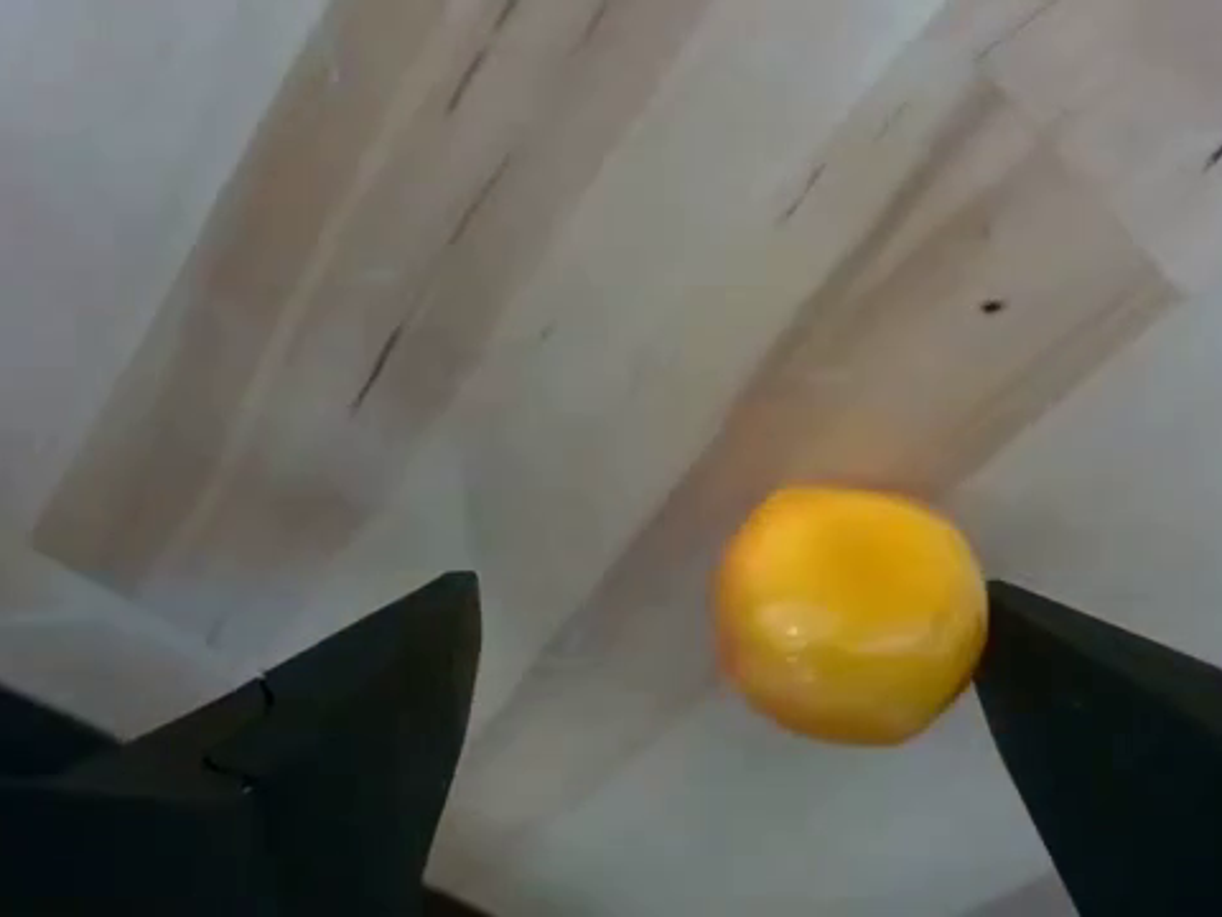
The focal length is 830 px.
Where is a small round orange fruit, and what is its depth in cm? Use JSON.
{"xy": [851, 612], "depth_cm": 9.0}
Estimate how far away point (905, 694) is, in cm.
9.1
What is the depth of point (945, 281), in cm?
9.4
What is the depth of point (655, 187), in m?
0.09
